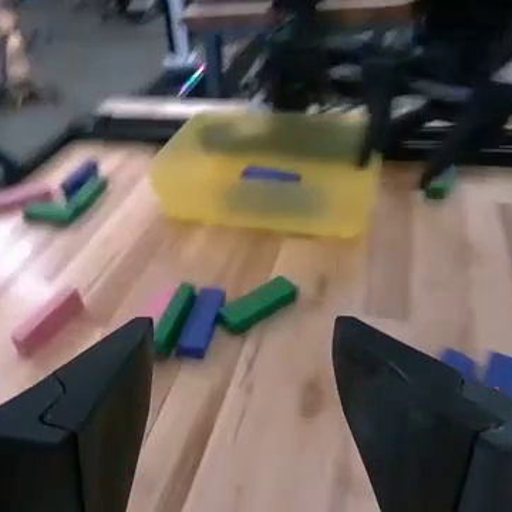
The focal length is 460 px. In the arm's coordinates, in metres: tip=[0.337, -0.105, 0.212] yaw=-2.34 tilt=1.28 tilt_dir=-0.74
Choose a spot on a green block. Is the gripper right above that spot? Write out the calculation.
Green block: at (275, 293)
Spot straight below the gripper: below the image
Error right in the image ≈ 0.035 m
Error up in the image ≈ 0.246 m
Image right, in the arm's axes = (cos(yaw), sin(yaw)) = (cos(-2.34), sin(-2.34)) = (-0.696, -0.718)
Image up, in the arm's axes = (-sin(yaw), cos(yaw)) = (0.718, -0.696)
Move = error right × image right + error up × image up = 0.035 × (-0.696, -0.718) + 0.246 × (0.718, -0.696) = (0.152, -0.196) m
Target = tip + move = (0.337, -0.105) + (0.152, -0.196) = (0.489, -0.301) m
Distance to move = √(0.152² + (-0.196)²) = 0.248 m
Lined up (within 0.02 m)? 0.248 ≥ 0.02, so no
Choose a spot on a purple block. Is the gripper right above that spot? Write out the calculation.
Purple block: at (198, 329)
Spot straight below the gripper: below the image
Error right in the image ≈ -0.036 m
Error up in the image ≈ 0.208 m
Image right, in the arm's axes = (cos(yaw), sin(yaw)) = (cos(-2.34), sin(-2.34)) = (-0.696, -0.718)
Image up, in the arm's axes = (-sin(yaw), cos(yaw)) = (0.718, -0.696)
Move = error right × image right + error up × image up = -0.036 × (-0.696, -0.718) + 0.208 × (0.718, -0.696) = (0.174, -0.119) m
Target = tip + move = (0.337, -0.105) + (0.174, -0.119) = (0.511, -0.224) m
Distance to move = √(0.174² + (-0.119)²) = 0.211 m
Lined up (within 0.02 m)? 0.211 ≥ 0.02, so no
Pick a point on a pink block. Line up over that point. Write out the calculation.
Pink block: at (63, 307)
Spot straight below the gripper: below the image
Error right in the image ≈ -0.164 m
Error up in the image ≈ 0.245 m
Image right, in the arm's axes = (cos(yaw), sin(yaw)) = (cos(-2.34), sin(-2.34)) = (-0.696, -0.718)
Image up, in the arm's axes = (-sin(yaw), cos(yaw)) = (0.718, -0.696)
Move = error right × image right + error up × image up = -0.164 × (-0.696, -0.718) + 0.245 × (0.718, -0.696) = (0.290, -0.053) m
Target = tip + move = (0.337, -0.105) + (0.290, -0.053) = (0.627, -0.158) m
Distance to move = √(0.290² + (-0.053)²) = 0.295 m
Lined up before moving (within 0.02 m)? 0.295 ≥ 0.02, so no
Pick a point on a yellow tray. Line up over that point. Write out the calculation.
Yellow tray: at (211, 192)
Spot straight below the gripper: below the image
Error right in the image ≈ -0.021 m
Error up in the image ≈ 0.384 m
Image right, in the arm's axes = (cos(yaw), sin(yaw)) = (cos(-2.34), sin(-2.34)) = (-0.696, -0.718)
Image up, in the arm's axes = (-sin(yaw), cos(yaw)) = (0.718, -0.696)
Move = error right × image right + error up × image up = -0.021 × (-0.696, -0.718) + 0.384 × (0.718, -0.696) = (0.290, -0.252) m
Target = tip + move = (0.337, -0.105) + (0.290, -0.252) = (0.627, -0.357) m
Distance to move = √(0.290² + (-0.252)²) = 0.384 m
Lined up before moving (within 0.02 m)? 0.384 ≥ 0.02, so no
